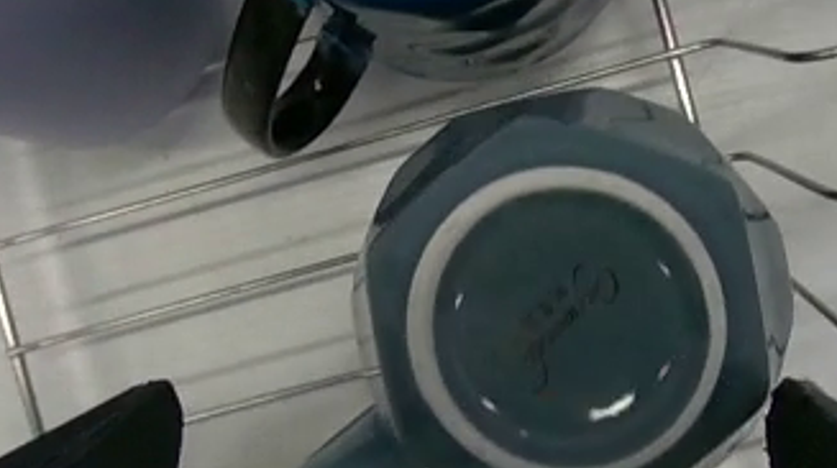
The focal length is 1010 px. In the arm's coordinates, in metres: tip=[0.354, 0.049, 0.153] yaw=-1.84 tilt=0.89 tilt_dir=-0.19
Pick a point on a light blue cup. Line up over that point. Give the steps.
Light blue cup: at (572, 290)
Going straight down, the gripper lands at: (467, 388)
Error right in the image ≈ 0.016 m
Error up in the image ≈ 0.015 m
Image right, in the arm's axes = (cos(yaw), sin(yaw)) = (cos(-1.84), sin(-1.84)) = (-0.266, -0.964)
Image up, in the arm's axes = (-sin(yaw), cos(yaw)) = (0.964, -0.266)
Move = error right × image right + error up × image up = 0.016 × (-0.266, -0.964) + 0.015 × (0.964, -0.266) = (0.010, -0.019) m
New position = tip + move = (0.354, 0.049) + (0.010, -0.019) = (0.364, 0.030) m
Distance to move = √(0.010² + (-0.019)²) = 0.021 m
Lined up already (within 0.02 m)? 0.021 ≥ 0.02, so no
